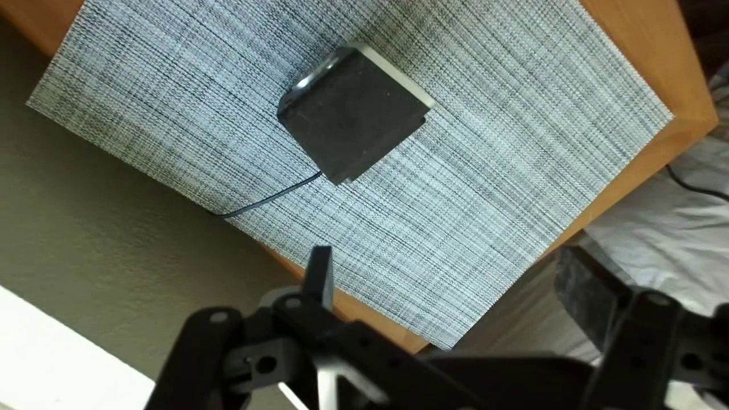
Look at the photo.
- the spot at [185, 386] distance from viewpoint: 3 in.
- the spot at [354, 62] distance from viewpoint: 10 in.
- the spot at [369, 193] distance from viewpoint: 15 in.
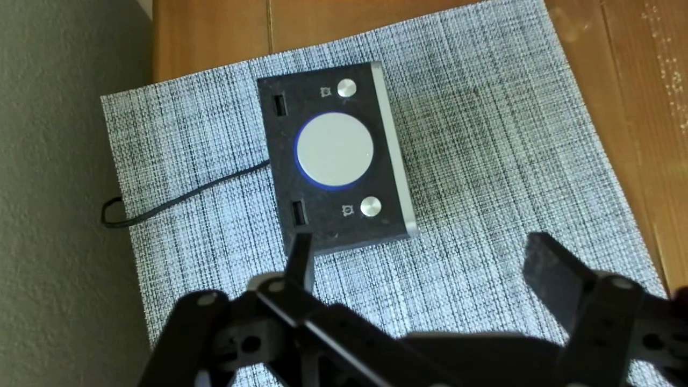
- the spot at [478, 184] distance from viewpoint: 11 in.
- the spot at [467, 50] distance from viewpoint: 12 in.
- the spot at [580, 267] distance from viewpoint: 5 in.
